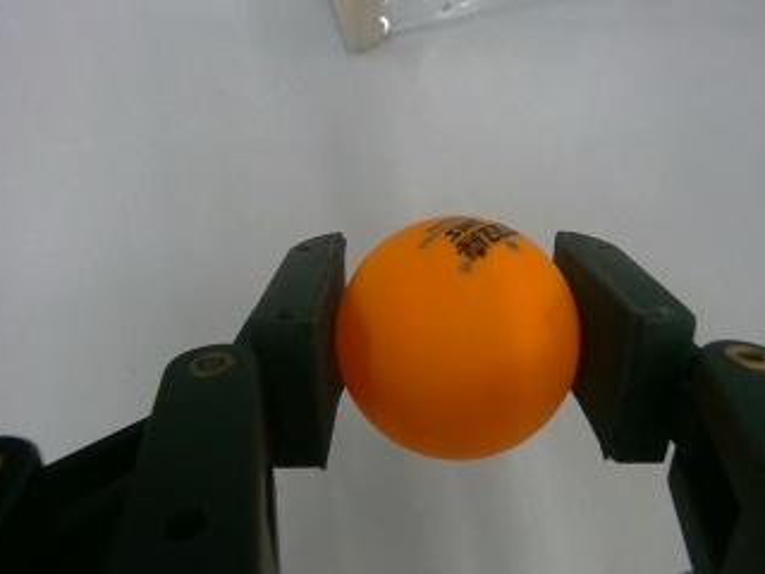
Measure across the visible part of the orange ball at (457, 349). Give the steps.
Physical span ≈ 4.1 cm
Edge pixels: (457, 218), (457, 458)
Span in pixels = 458 - 218 = 240 px
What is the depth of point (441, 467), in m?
0.16
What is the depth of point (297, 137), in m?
0.17
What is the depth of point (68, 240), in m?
0.18
